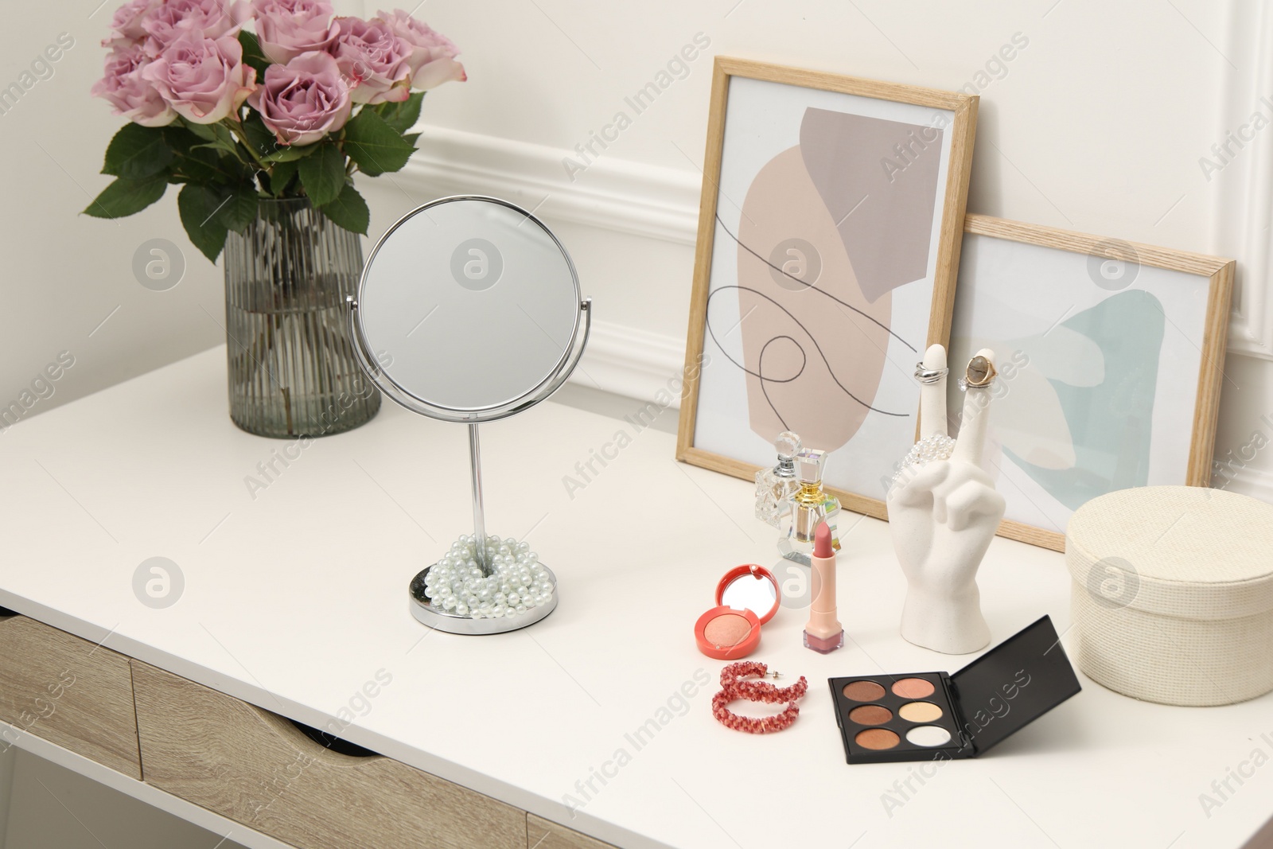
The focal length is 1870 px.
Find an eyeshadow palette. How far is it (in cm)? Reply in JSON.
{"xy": [955, 702], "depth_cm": 120.6}
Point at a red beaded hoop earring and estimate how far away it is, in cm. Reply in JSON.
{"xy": [755, 695], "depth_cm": 121.7}
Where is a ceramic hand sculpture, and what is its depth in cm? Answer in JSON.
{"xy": [945, 513], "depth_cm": 123.8}
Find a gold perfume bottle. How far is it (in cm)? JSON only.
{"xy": [807, 509], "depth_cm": 138.7}
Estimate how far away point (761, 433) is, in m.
1.514
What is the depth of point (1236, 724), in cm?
119.4
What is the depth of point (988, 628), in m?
1.291
